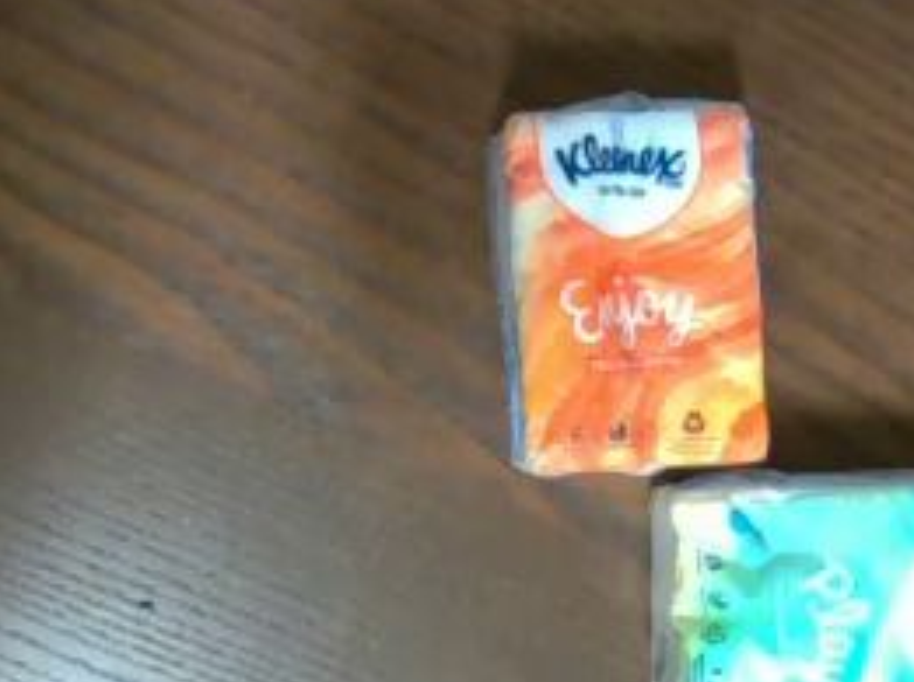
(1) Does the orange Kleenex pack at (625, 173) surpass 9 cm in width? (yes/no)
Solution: no
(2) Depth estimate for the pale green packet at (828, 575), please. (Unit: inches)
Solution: 9.3 in
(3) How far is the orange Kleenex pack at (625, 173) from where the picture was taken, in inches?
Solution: 9.0 in
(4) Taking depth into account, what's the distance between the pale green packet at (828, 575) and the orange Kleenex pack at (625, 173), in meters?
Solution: 0.093 m
